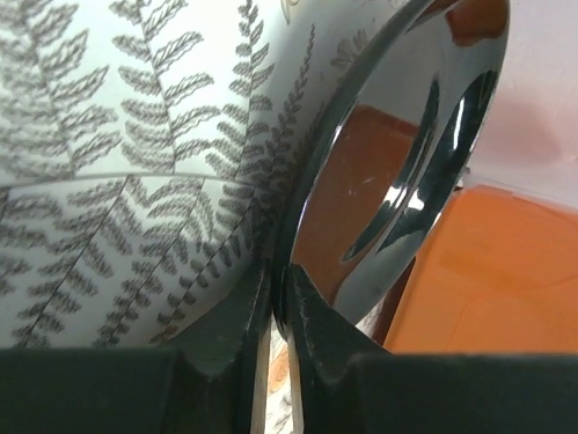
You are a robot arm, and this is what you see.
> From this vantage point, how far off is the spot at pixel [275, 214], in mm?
149 mm
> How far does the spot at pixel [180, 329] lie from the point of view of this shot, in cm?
12.2 cm
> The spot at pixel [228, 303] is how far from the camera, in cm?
10.4 cm
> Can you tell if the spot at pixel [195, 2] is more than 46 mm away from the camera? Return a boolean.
True
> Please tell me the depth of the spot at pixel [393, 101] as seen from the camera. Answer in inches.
6.7 in
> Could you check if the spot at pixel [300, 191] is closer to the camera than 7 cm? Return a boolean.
False
